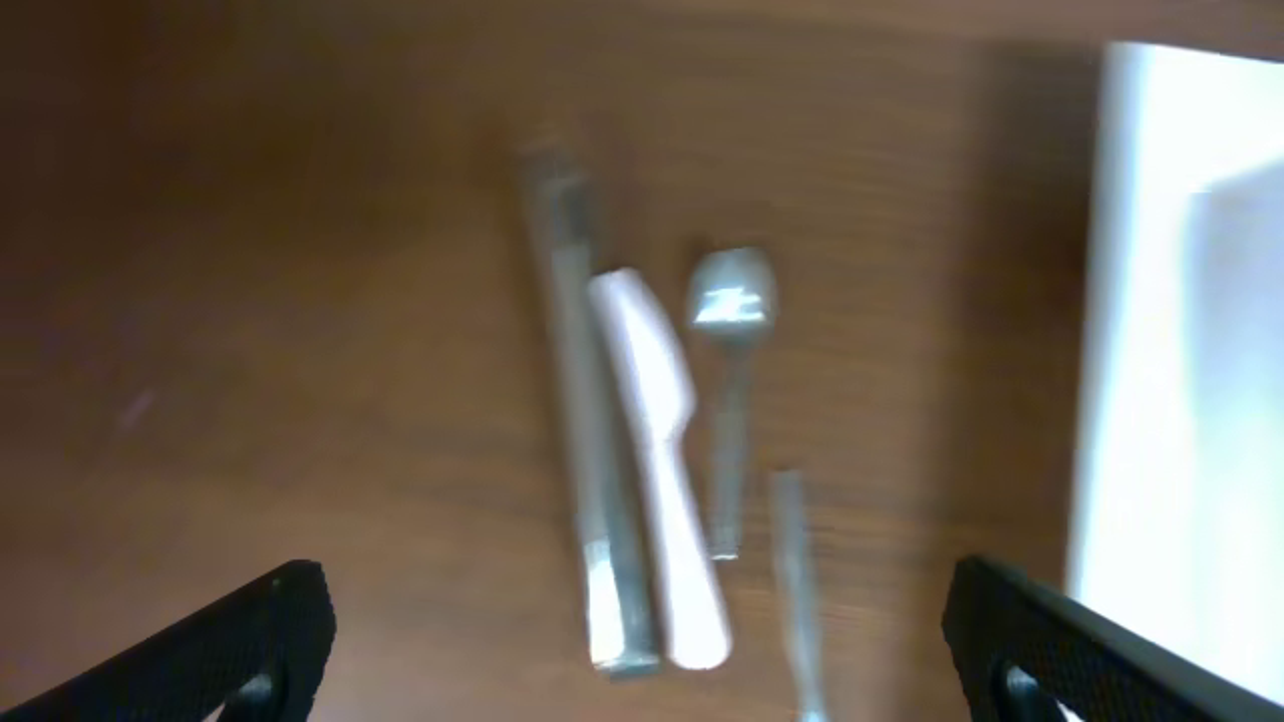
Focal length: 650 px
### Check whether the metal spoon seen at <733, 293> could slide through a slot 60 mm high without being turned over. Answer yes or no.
yes

